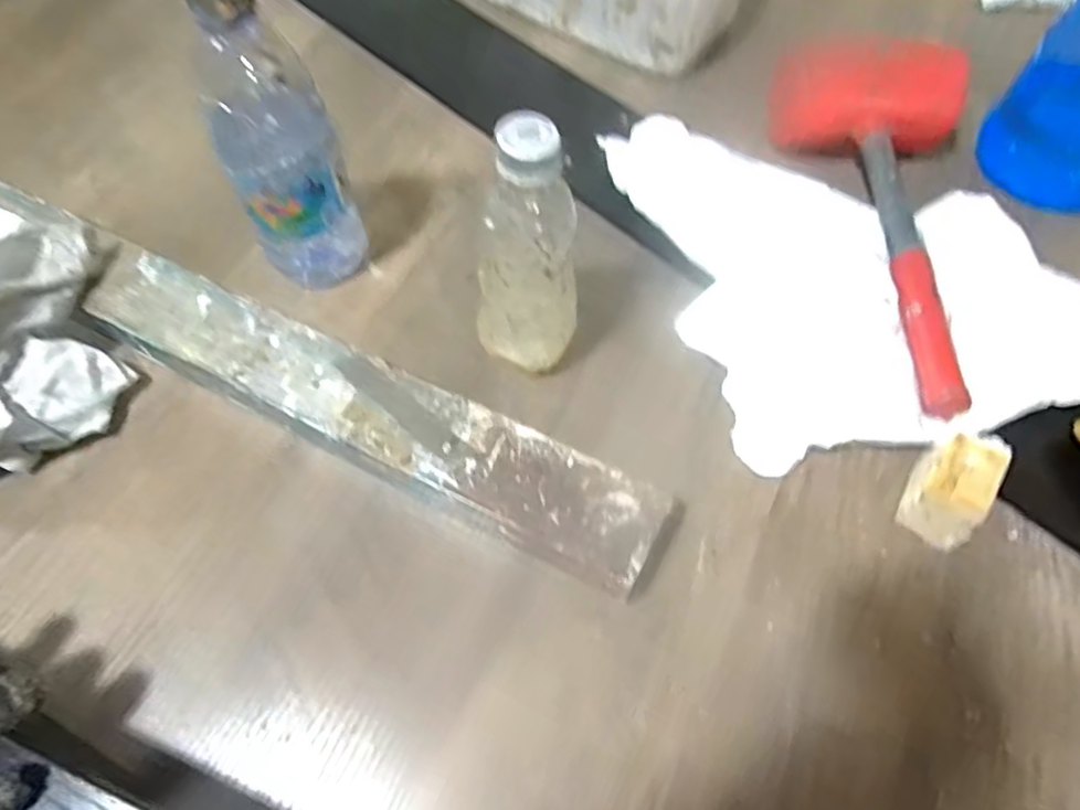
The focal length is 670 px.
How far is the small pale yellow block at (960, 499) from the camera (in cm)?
37.8
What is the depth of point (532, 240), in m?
0.353
